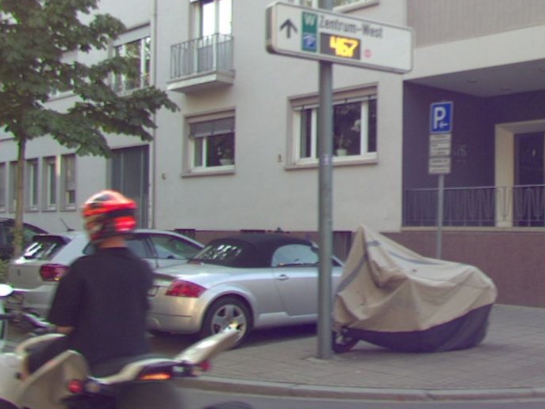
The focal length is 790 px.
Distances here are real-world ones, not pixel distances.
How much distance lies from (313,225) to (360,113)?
251 centimetres

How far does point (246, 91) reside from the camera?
18507 mm

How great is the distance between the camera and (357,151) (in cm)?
1897

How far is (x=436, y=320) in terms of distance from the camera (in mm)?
8430

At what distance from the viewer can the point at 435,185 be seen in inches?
597

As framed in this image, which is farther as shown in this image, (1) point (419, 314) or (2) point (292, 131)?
(2) point (292, 131)

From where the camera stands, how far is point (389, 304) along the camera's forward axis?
814 centimetres

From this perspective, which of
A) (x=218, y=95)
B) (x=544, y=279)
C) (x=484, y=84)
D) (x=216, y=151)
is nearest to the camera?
(x=544, y=279)

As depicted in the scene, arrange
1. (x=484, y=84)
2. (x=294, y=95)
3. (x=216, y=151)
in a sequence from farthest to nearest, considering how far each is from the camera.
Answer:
(x=216, y=151)
(x=294, y=95)
(x=484, y=84)

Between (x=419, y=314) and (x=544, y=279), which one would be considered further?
(x=544, y=279)

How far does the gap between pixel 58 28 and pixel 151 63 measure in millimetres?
13365

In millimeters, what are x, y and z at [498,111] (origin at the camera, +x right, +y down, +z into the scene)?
(4664, -1866, 15765)

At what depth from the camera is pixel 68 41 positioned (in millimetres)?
14323

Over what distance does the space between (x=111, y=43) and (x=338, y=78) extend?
4.63 metres

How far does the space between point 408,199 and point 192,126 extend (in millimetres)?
7677

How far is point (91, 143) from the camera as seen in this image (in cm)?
1355

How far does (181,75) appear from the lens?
2072 cm

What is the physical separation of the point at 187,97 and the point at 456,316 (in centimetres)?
1321

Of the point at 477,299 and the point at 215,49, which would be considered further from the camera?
the point at 215,49

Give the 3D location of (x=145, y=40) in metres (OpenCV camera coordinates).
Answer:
(-3.39, -4.38, 22.61)

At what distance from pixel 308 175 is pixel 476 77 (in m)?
4.31

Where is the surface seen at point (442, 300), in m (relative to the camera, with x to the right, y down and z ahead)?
(1.86, 1.03, 8.49)

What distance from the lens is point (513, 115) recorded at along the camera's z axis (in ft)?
50.8
